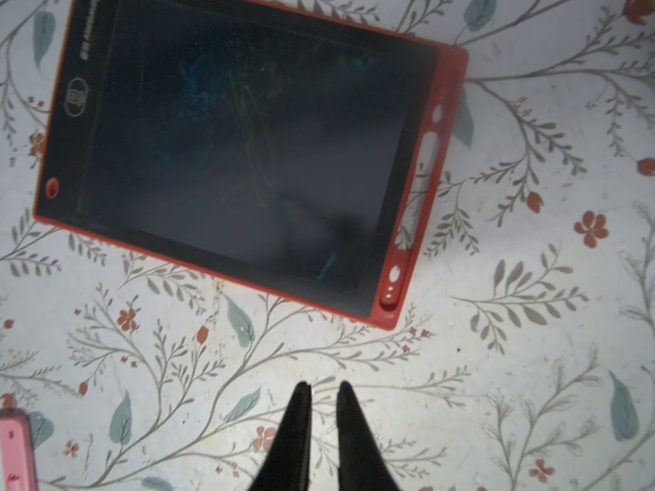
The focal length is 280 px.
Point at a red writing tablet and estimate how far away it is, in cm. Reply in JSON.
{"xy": [238, 157], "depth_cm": 15.3}
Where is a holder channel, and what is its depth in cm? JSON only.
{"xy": [423, 170], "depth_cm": 14.9}
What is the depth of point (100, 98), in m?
0.159
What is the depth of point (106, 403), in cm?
16.9
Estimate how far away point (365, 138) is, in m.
0.147
